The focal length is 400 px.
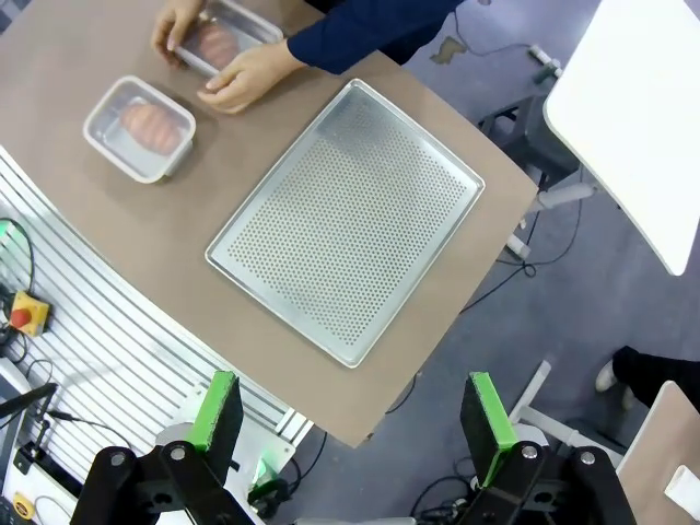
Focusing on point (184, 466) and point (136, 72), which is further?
point (136, 72)

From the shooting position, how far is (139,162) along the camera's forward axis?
0.592 meters

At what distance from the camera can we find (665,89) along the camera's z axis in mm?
808

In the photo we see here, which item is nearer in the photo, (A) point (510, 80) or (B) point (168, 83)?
(B) point (168, 83)

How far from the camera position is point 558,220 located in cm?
172.2

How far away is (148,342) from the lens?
716mm

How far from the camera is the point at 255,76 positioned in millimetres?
532

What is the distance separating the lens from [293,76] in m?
0.639

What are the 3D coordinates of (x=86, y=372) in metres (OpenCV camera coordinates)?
(-0.562, 0.218, 0.692)

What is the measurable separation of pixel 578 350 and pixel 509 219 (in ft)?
4.632

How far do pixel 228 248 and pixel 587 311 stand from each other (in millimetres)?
1797

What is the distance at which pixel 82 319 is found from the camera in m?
0.694

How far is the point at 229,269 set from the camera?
615mm

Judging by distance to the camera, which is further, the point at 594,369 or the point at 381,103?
the point at 594,369

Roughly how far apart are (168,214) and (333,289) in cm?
29.9

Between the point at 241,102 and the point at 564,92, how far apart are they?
27.06 inches

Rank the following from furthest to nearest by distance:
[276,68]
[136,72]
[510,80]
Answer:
[510,80] > [136,72] > [276,68]

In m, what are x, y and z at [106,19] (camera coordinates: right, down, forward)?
(-0.499, -0.513, 0.578)

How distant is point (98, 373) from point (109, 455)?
0.791 meters

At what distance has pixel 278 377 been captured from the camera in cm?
62.4

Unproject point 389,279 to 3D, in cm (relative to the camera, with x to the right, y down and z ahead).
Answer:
(6.4, 1.5, 65.5)

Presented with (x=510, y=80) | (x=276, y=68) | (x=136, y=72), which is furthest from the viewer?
(x=510, y=80)

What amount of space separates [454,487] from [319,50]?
1.797m
